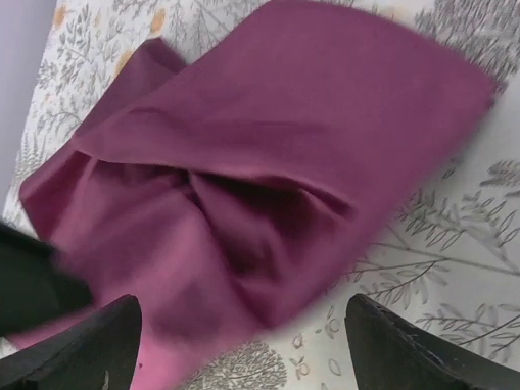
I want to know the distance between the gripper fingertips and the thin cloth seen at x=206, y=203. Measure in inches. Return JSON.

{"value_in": 3.8}

